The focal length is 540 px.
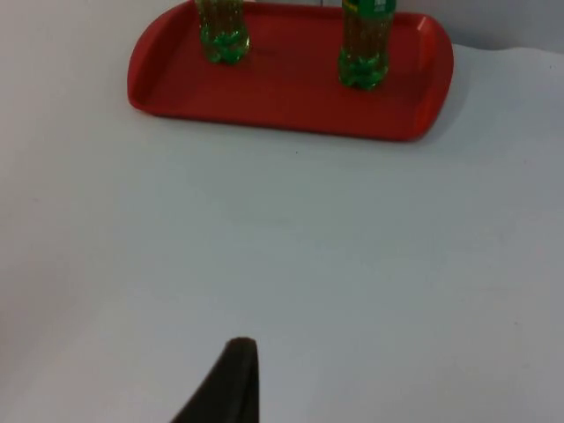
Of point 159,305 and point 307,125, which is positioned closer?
point 159,305

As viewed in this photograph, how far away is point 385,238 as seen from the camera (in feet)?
1.645

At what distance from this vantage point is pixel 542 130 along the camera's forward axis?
23.16 inches

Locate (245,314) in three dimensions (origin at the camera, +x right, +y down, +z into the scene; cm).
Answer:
(-3.0, 7.4, 45.5)

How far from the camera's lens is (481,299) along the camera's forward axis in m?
0.455

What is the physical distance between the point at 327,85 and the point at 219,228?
9.72 inches

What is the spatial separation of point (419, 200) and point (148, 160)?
0.289m

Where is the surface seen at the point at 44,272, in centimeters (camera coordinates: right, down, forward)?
(-21.4, 4.2, 49.1)

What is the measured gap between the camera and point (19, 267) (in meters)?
0.496

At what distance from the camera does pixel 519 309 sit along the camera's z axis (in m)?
0.447

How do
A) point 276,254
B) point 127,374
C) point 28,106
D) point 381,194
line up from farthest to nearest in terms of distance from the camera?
1. point 28,106
2. point 381,194
3. point 276,254
4. point 127,374

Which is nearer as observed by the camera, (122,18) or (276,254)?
(276,254)

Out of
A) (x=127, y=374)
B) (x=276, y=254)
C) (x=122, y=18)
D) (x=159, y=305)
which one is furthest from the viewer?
(x=122, y=18)

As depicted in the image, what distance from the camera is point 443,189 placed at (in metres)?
0.538

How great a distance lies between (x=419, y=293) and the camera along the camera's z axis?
1.513 ft

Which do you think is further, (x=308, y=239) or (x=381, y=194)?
(x=381, y=194)

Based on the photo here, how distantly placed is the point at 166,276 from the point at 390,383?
8.41 inches

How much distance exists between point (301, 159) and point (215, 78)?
0.583 feet

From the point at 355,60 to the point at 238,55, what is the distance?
0.157 meters

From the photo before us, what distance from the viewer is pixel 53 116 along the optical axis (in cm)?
64.1

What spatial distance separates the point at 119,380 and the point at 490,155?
1.383 feet

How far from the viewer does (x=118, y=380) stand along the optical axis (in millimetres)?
422

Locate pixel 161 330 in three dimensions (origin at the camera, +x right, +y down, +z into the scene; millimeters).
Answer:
(-99, 87, 448)
